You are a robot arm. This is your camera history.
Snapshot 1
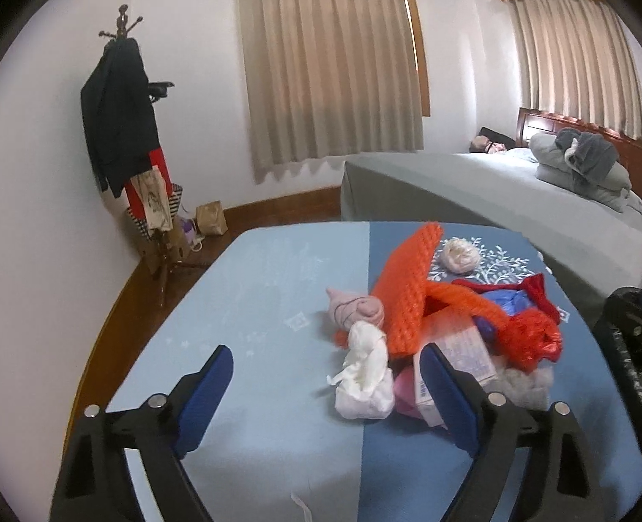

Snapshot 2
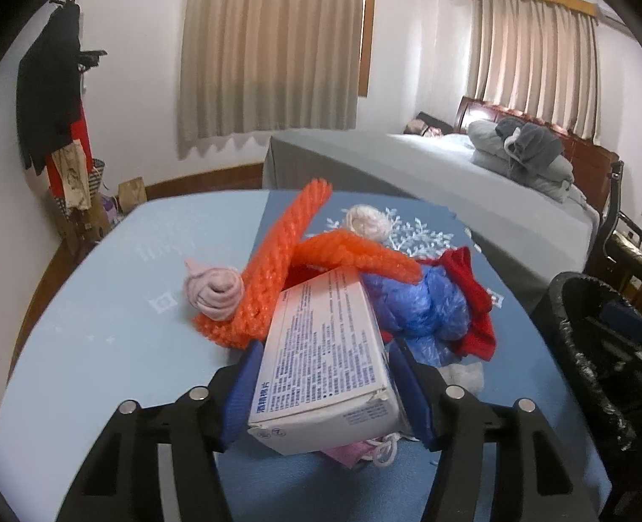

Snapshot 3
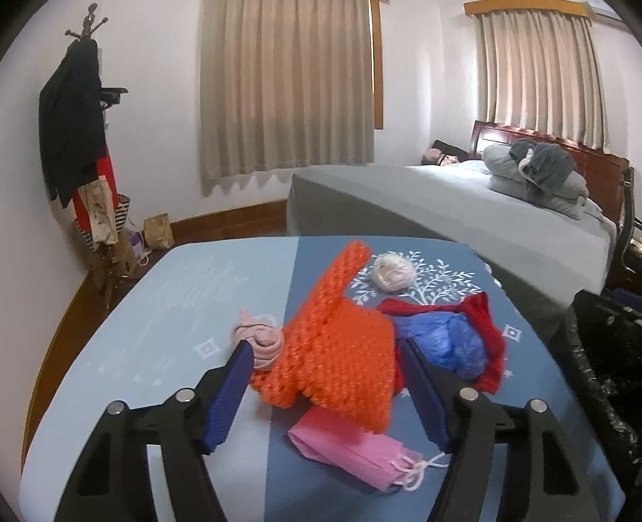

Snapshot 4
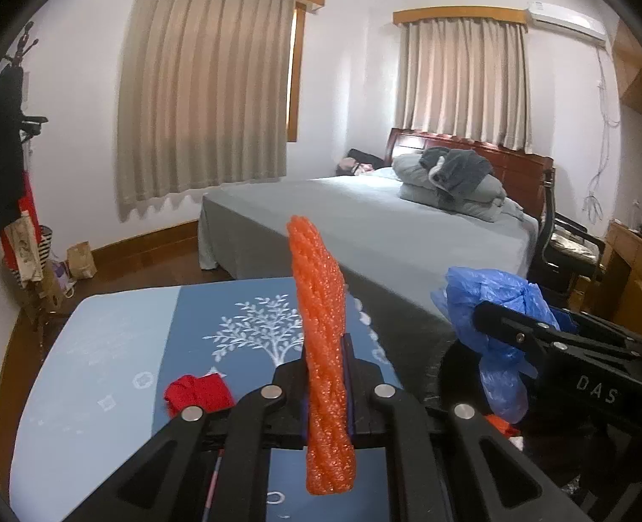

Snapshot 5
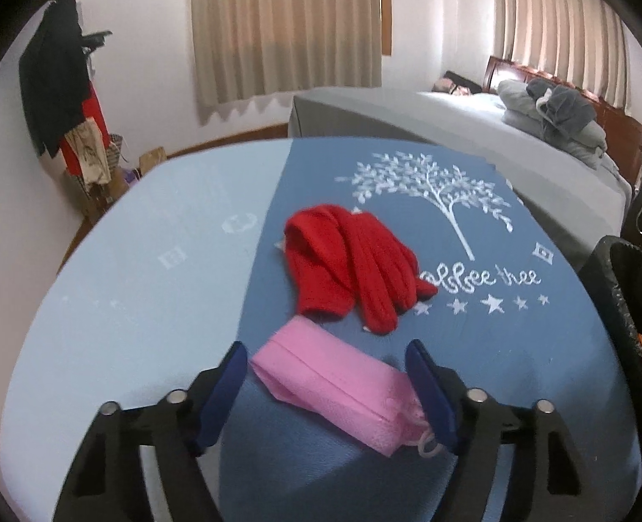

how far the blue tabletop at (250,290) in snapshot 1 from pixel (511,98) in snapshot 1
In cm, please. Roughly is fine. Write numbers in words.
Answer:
three hundred sixteen centimetres
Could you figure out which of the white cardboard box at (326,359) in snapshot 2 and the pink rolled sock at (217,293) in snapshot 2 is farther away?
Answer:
the pink rolled sock
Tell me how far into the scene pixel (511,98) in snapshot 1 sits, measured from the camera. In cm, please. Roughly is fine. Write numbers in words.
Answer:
one hundred eighty centimetres
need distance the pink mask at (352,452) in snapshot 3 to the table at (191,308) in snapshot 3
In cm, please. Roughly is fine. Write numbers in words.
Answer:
twenty-six centimetres
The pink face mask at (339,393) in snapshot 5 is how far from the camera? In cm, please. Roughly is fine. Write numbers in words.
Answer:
ten centimetres
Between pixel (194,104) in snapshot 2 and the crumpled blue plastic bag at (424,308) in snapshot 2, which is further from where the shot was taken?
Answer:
pixel (194,104) in snapshot 2
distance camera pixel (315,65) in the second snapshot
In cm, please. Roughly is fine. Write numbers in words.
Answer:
one hundred sixty-seven centimetres
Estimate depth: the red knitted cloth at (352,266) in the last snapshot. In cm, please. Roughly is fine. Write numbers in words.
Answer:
sixteen centimetres
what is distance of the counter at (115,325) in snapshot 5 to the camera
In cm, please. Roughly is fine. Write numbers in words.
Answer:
fourteen centimetres
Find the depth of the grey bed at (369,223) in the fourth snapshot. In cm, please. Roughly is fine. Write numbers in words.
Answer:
one hundred three centimetres
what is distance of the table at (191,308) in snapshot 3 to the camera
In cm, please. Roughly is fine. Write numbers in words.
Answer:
thirty centimetres
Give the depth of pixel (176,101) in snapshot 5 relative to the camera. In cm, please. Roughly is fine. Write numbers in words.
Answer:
one hundred thirty-eight centimetres
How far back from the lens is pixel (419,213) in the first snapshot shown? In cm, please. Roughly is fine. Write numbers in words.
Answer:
one hundred two centimetres
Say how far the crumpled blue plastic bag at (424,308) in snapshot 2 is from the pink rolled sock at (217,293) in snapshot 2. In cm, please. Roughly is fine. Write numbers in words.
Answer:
fifteen centimetres
